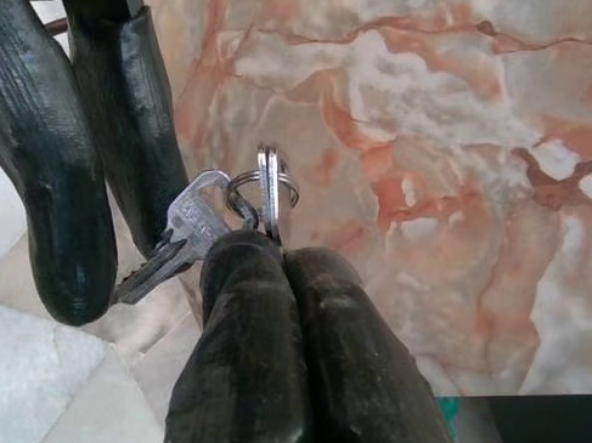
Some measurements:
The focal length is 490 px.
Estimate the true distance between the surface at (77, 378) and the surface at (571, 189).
About 0.743 meters
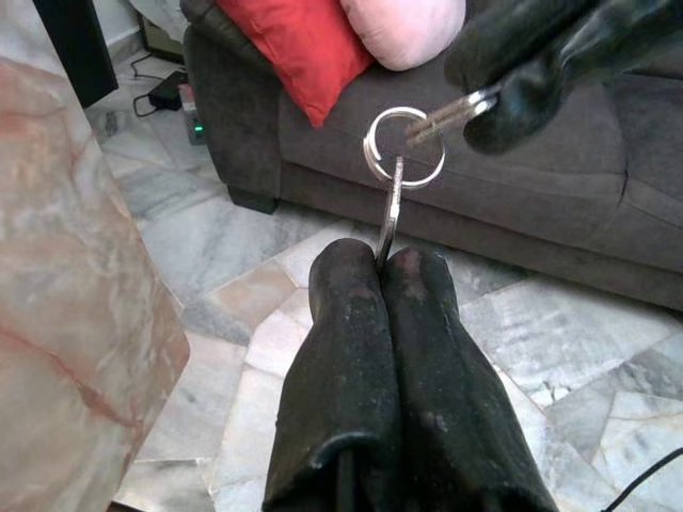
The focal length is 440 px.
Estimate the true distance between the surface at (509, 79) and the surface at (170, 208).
About 1.084 meters
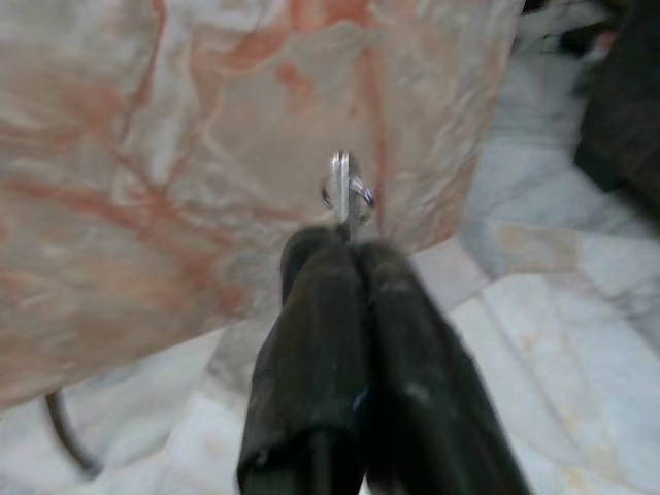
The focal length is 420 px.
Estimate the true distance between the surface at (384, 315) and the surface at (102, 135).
About 0.332 meters
